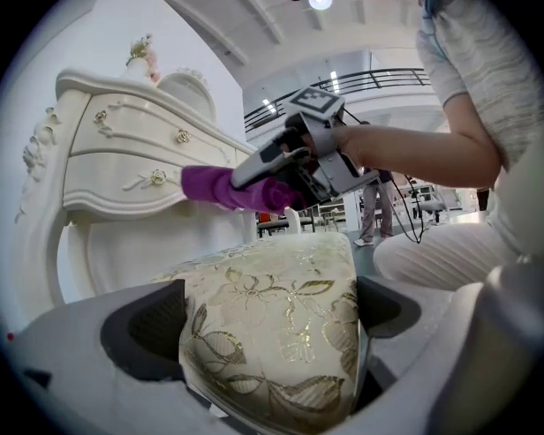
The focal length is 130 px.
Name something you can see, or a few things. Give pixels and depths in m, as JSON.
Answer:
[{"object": "cloth", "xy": [230, 188], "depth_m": 0.172}, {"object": "cushion", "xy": [283, 320], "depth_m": 0.059}]

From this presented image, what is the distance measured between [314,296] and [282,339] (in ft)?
0.114

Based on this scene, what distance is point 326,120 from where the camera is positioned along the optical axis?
127mm

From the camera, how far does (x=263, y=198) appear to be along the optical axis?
0.535ft

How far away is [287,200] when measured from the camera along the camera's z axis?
18.3cm

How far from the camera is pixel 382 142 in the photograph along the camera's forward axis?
4.88 inches

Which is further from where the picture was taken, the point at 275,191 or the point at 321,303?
the point at 275,191

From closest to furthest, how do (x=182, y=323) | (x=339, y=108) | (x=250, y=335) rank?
(x=250, y=335)
(x=182, y=323)
(x=339, y=108)

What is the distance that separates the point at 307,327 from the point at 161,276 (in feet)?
0.586

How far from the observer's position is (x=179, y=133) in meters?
0.219

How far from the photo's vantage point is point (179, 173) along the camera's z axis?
0.234 meters

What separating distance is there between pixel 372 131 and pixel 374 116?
355.5 cm

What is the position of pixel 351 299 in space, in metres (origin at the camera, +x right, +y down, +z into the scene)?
(0.056, 0.058, 0.077)

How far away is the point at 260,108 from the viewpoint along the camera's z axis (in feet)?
10.750

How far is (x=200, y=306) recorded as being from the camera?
7.6cm

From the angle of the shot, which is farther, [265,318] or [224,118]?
[224,118]

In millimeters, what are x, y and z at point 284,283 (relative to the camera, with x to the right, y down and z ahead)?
(10, 50, 95)

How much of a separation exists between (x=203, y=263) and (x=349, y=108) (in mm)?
3502
